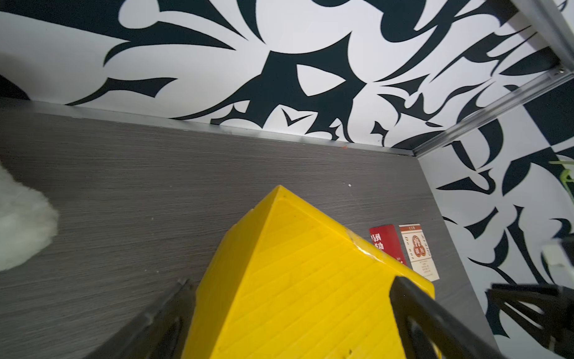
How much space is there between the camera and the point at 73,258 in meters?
0.272

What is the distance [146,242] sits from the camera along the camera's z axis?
312 millimetres

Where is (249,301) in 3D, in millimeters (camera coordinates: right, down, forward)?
(-24, 74, 137)

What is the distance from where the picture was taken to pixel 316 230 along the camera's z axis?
18.0cm

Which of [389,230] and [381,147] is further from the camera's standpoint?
[381,147]

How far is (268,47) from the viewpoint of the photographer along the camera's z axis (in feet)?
1.069

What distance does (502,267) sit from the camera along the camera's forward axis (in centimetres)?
64.3

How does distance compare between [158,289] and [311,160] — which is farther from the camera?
[311,160]

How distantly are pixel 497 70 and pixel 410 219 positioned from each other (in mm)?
415

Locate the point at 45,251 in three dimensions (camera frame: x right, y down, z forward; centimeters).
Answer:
(-29.8, 8.3, 26.3)

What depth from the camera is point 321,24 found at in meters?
0.312

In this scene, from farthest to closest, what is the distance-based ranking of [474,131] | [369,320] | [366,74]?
[474,131] > [366,74] > [369,320]

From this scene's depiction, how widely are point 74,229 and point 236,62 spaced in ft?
1.048

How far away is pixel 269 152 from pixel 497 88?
66.0 cm

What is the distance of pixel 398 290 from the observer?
0.088 metres

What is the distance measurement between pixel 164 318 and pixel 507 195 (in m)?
0.902

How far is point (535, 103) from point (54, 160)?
1080mm

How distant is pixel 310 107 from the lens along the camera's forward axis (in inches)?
18.74

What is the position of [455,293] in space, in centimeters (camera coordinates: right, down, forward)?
(47.7, 30.2, 59.5)

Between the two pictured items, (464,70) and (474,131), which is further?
(474,131)

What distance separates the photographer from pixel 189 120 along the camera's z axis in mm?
425

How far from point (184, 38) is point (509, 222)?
3.068 feet

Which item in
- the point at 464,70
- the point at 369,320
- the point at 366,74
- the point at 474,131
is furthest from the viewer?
the point at 474,131
